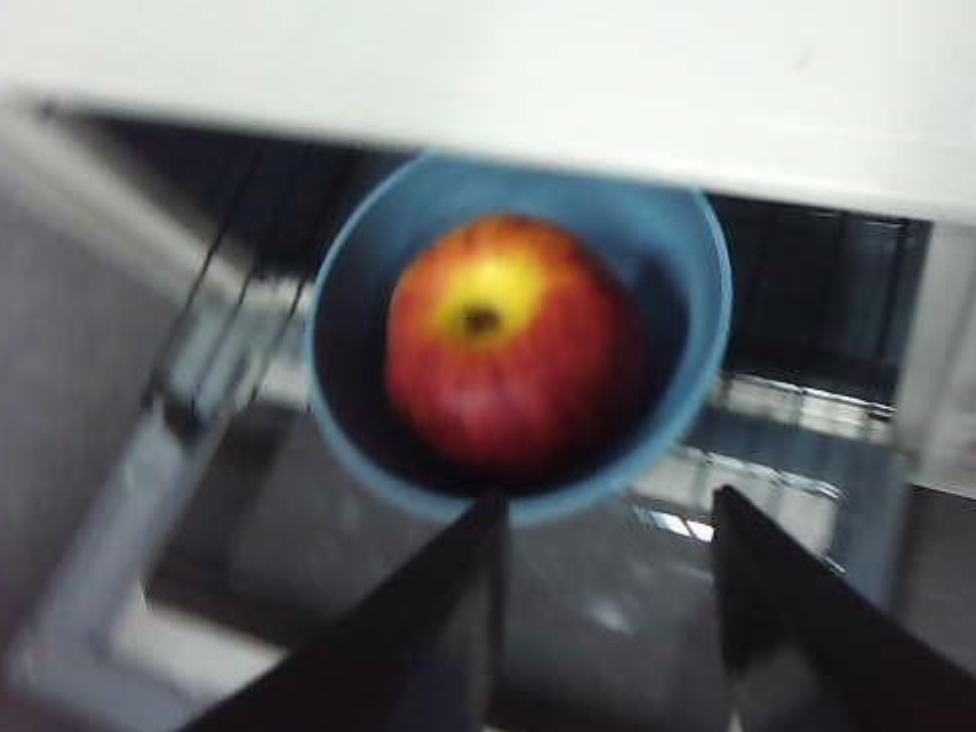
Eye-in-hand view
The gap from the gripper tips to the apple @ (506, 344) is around 11 cm.
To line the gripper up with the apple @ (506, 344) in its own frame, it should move 3 cm to the left and 2 cm down.
